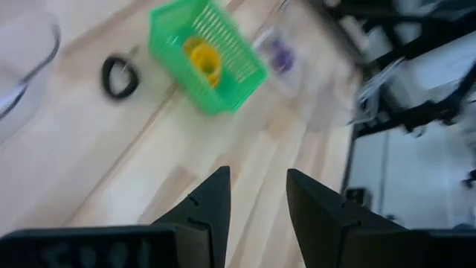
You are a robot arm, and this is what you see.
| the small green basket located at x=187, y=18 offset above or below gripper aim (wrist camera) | 10 cm up |
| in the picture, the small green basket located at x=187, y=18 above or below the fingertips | above |
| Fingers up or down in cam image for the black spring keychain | up |
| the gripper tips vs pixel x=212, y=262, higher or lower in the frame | higher |
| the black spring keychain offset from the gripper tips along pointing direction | 21 cm |
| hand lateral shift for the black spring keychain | 16 cm to the left |
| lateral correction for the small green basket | 9 cm to the left |
